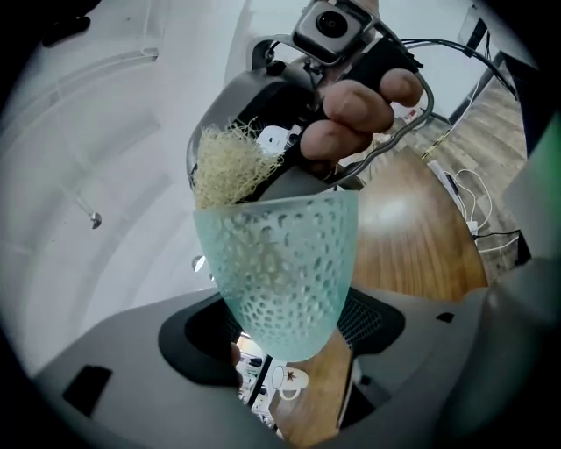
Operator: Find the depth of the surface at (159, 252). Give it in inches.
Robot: Approximately 103.5 inches.
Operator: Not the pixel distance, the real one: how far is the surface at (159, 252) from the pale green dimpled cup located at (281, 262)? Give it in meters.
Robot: ~4.119 meters
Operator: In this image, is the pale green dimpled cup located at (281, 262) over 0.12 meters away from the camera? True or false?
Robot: false
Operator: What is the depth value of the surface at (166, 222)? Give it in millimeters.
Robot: Depth: 2687 millimeters.
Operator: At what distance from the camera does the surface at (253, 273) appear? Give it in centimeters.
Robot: 5.0 centimeters.
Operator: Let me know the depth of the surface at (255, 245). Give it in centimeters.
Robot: Its depth is about 4.7 centimeters.
